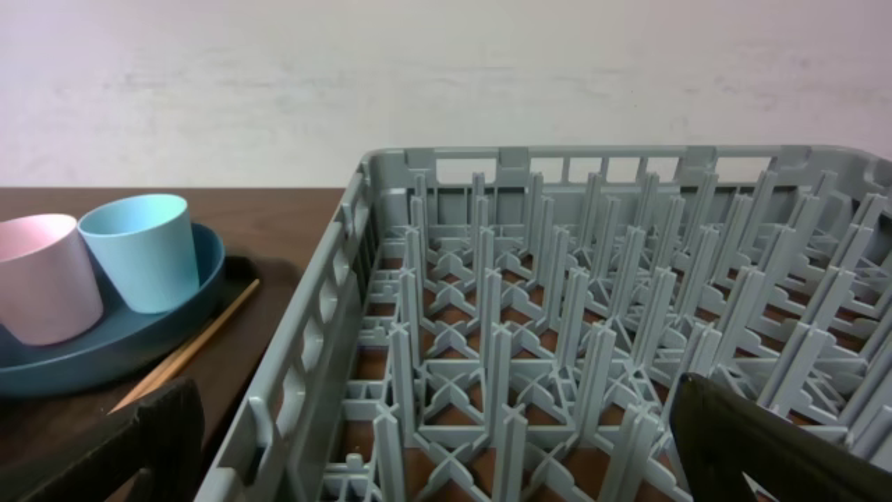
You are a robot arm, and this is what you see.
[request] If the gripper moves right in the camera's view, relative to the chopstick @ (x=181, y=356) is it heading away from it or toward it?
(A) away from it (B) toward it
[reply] (A) away from it
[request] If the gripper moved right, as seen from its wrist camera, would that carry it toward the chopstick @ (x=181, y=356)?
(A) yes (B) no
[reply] (B) no
